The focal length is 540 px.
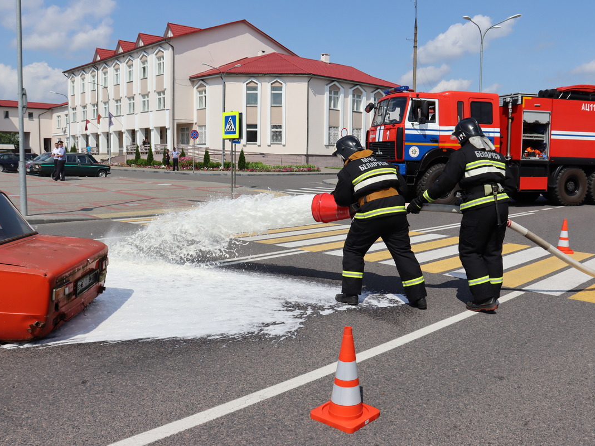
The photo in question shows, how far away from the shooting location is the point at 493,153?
5796 millimetres

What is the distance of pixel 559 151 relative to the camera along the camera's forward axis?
16821 mm

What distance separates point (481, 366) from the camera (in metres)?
4.17

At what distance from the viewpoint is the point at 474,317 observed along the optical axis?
5.54 m

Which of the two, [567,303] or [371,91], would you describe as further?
[371,91]

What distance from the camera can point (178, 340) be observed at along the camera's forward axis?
458 centimetres

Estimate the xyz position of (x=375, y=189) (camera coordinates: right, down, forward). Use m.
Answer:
(0.80, -0.34, 5.53)

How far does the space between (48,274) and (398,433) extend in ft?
8.88

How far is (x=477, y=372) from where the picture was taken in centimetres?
406

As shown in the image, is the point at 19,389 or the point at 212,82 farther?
the point at 212,82

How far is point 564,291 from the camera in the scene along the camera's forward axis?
6.69m

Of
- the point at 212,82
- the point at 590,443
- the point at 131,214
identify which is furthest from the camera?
the point at 212,82

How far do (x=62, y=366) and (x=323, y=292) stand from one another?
10.4 ft

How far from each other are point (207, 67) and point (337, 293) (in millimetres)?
48275

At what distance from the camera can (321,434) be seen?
3.11m

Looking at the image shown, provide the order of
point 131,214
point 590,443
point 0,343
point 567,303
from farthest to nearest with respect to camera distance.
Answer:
point 131,214 > point 567,303 > point 0,343 > point 590,443

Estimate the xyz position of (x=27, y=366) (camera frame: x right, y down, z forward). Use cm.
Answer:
(-200, 106, 397)

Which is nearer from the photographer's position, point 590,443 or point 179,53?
point 590,443

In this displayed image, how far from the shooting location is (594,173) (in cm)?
1766

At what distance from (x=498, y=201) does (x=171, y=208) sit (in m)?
12.3

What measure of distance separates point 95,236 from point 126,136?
50.7 m

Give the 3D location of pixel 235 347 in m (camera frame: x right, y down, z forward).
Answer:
(-0.51, 1.03, 4.45)

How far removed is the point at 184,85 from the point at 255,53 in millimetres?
9097
